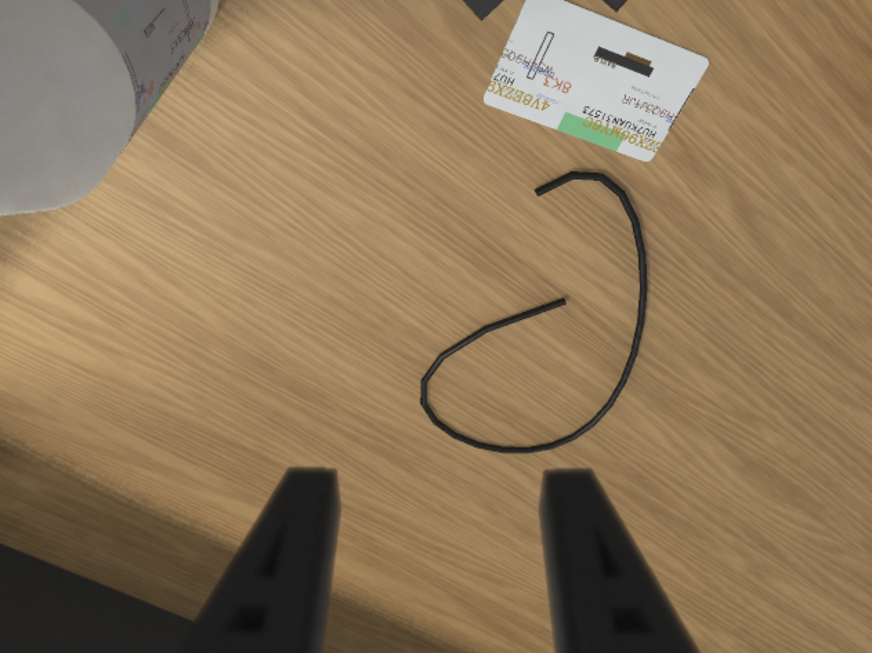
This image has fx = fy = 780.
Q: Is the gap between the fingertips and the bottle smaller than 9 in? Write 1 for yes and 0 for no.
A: 1
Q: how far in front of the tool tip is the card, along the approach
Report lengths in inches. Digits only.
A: 10.5
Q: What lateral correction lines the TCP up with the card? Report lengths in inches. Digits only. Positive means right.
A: 2.6
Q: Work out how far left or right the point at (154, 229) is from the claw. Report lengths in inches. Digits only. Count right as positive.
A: -5.7
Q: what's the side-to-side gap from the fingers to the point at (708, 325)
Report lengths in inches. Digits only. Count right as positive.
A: 5.7
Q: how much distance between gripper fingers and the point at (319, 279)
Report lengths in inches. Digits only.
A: 12.6
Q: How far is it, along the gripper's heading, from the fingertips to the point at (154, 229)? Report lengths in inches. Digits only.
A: 10.5
